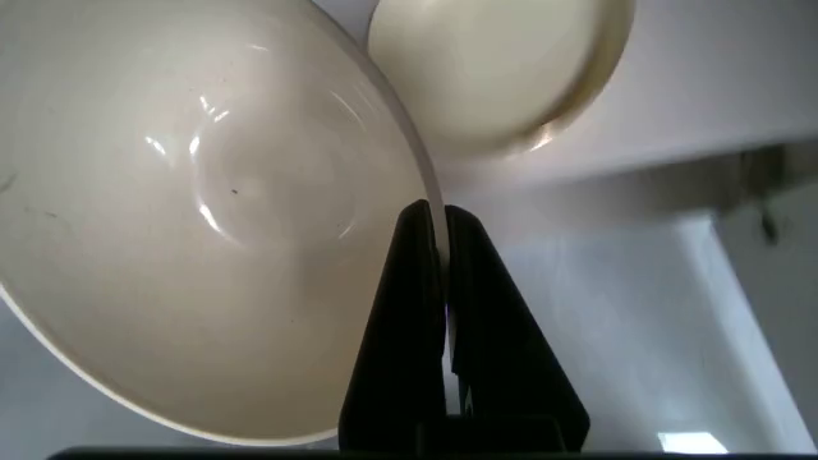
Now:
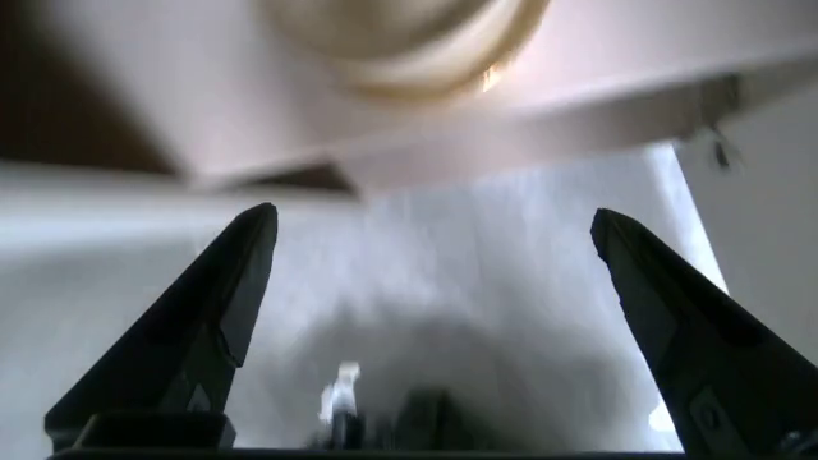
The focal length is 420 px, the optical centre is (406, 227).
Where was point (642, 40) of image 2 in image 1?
[707, 104]
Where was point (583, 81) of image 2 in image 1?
[647, 141]
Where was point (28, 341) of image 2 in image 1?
[25, 394]
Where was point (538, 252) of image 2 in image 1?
[567, 323]
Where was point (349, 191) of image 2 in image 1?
hidden
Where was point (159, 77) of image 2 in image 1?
hidden
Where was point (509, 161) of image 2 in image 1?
[541, 227]
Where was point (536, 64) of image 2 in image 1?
[597, 124]
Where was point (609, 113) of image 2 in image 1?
[643, 183]
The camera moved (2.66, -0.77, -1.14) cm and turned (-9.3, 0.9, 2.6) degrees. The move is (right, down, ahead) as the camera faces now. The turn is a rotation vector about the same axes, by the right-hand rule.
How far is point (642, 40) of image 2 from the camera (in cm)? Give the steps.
In image 1: (707, 104)
Lens distortion: small
Without the rotation = (707, 104) rotated by (9.3, -0.9, -2.6) degrees = (709, 13)
Parallax in x = 709 - 642 = 67 px
Pixels from centre = 709 - 406 = 303 px
Depth = (focal length × move right - pixels from centre × move ahead) / parallax = (420 × 2.66 - 303 × (-1.14)) / 67 = (1117.2 - (-345.42)) / 67 = 1462.62 / 67 = 21.8 cm
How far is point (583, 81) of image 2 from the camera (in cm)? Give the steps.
In image 1: (647, 141)
Lens distortion: small
Without the rotation = (647, 141) rotated by (9.3, -0.9, -2.6) degrees = (644, 57)
Parallax in x = 644 - 583 = 61 px
Pixels from centre = 644 - 406 = 238 px
Depth = (focal length × move right - pixels from centre × move ahead) / parallax = (420 × 2.66 - 238 × (-1.14)) / 61 = (1117.2 - (-271.32)) / 61 = 1388.52 / 61 = 22.8 cm
